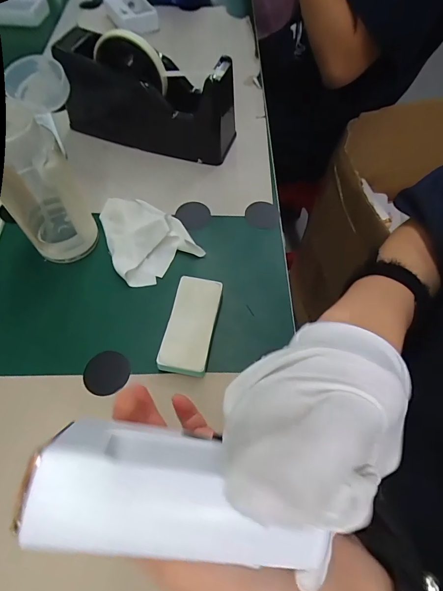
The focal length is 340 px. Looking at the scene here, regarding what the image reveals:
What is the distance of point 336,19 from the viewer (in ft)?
1.563

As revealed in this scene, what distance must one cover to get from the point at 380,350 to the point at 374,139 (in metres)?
0.651

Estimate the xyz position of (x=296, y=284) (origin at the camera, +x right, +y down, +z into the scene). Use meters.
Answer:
(0.199, -0.029, 0.909)

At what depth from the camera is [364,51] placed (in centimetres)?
53.8

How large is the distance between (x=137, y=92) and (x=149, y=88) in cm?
1.6

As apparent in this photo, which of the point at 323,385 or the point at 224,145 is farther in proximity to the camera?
the point at 224,145

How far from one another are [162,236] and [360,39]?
449mm

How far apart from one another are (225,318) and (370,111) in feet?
1.751

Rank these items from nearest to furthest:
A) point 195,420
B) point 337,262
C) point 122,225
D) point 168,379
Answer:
1. point 195,420
2. point 168,379
3. point 122,225
4. point 337,262

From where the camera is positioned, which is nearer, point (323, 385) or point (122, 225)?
point (323, 385)

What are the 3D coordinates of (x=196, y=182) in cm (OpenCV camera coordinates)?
(-3.0, -13.7, 41.5)

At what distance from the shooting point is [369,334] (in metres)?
0.188

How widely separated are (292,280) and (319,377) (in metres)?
0.843

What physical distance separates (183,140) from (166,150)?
2.8cm

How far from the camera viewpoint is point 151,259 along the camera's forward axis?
343mm

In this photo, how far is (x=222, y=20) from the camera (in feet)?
1.903

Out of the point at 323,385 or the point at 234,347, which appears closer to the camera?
the point at 323,385

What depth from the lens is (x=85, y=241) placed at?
1.081 feet

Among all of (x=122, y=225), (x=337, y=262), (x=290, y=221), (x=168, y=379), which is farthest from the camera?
(x=290, y=221)

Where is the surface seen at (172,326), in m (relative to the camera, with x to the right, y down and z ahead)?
(-0.042, 0.026, 0.293)

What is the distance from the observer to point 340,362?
136 millimetres

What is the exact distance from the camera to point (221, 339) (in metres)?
0.307

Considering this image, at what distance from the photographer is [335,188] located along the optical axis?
0.624m
